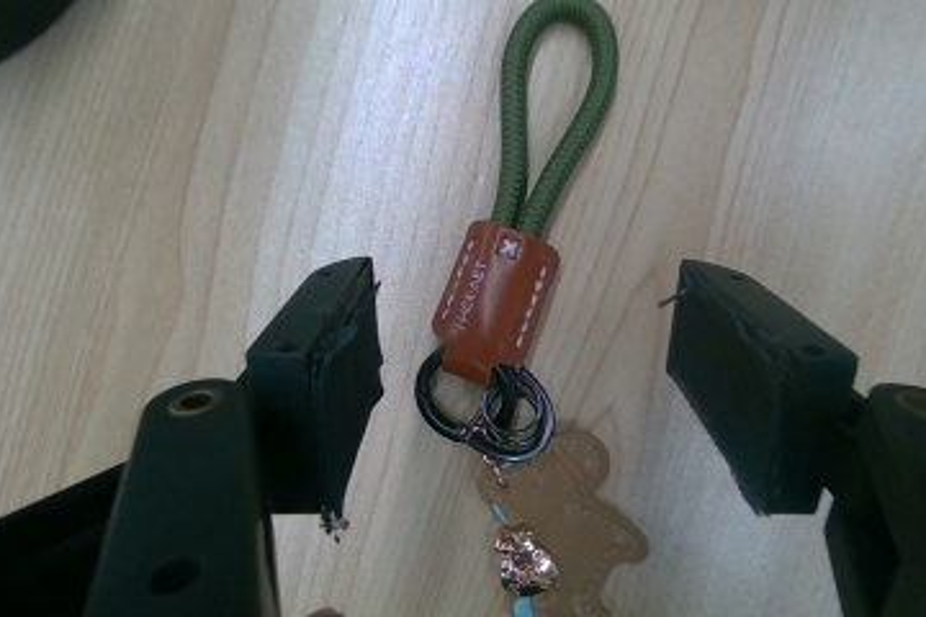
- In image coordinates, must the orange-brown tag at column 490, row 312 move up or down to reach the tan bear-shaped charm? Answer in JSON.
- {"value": "down"}
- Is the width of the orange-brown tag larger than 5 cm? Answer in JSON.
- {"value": false}
